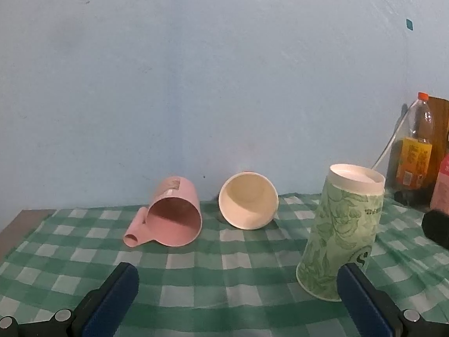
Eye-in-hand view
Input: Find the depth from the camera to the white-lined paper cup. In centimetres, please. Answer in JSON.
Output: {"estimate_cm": 38.9}
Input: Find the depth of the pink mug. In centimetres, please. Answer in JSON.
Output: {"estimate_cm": 37.7}
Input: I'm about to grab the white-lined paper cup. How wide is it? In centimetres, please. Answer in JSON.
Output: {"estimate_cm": 9.1}
